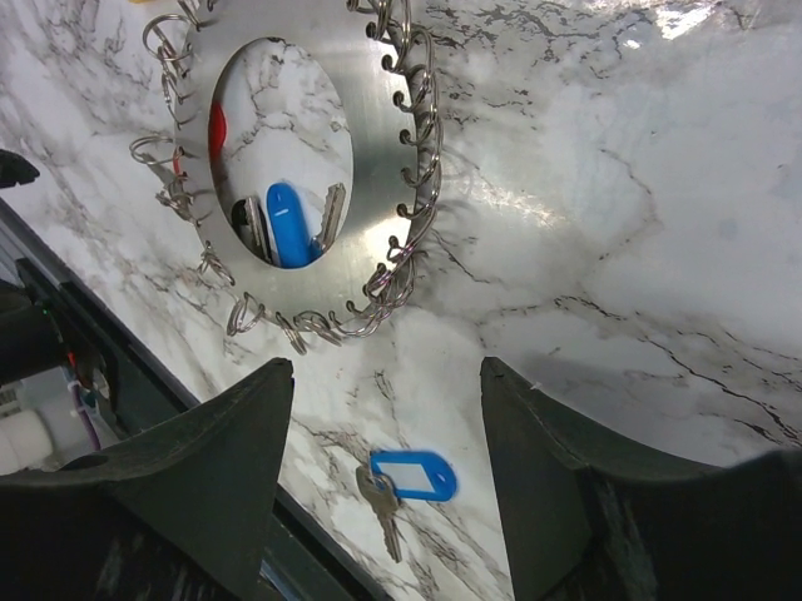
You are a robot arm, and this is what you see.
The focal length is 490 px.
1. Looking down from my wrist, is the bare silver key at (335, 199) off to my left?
Yep
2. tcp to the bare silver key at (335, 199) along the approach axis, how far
Roughly 69 millimeters ahead of the tips.
